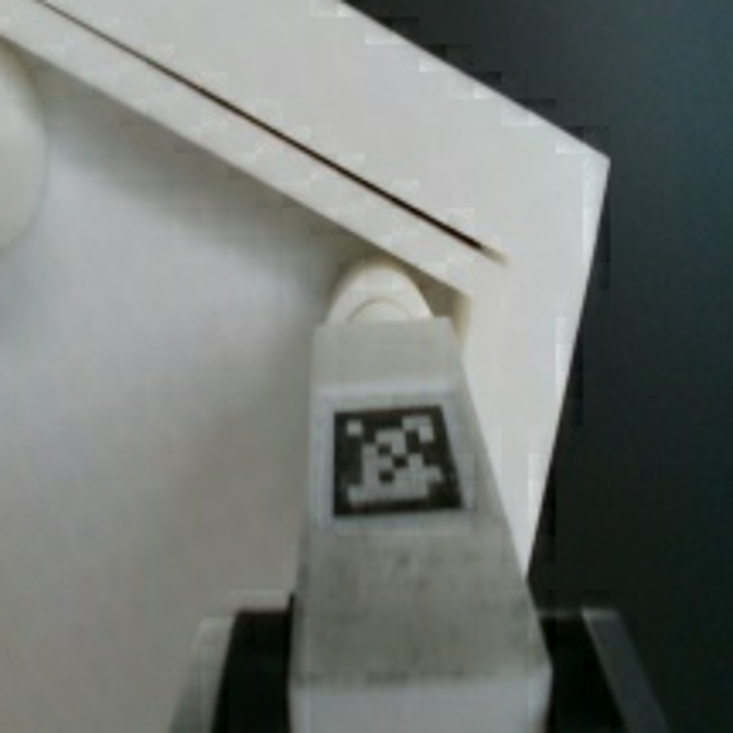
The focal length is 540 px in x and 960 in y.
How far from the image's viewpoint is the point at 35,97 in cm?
14.7

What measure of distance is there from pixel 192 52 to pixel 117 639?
105 millimetres

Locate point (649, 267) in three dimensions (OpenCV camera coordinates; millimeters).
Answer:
(85, -17, 163)

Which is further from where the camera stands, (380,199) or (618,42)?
(618,42)

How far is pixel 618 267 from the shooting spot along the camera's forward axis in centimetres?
16.2

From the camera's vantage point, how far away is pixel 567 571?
0.565 ft

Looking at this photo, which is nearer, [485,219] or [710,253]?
[485,219]

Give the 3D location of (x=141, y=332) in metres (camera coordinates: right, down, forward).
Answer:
(-0.066, -0.006, 0.158)

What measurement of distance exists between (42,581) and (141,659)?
32 mm

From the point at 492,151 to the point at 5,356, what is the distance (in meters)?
0.14

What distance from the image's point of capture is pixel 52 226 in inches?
6.07

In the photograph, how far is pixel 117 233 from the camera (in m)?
0.15

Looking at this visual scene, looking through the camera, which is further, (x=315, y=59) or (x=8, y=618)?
(x=8, y=618)

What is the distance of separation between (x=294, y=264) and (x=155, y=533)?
0.06m

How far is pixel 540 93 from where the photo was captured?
156mm

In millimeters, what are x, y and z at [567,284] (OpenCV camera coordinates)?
(50, -11, 133)

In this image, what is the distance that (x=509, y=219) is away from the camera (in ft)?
0.43

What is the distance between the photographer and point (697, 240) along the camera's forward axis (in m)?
0.16

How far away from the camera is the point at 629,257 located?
0.532ft

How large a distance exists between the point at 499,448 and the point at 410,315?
0.098ft
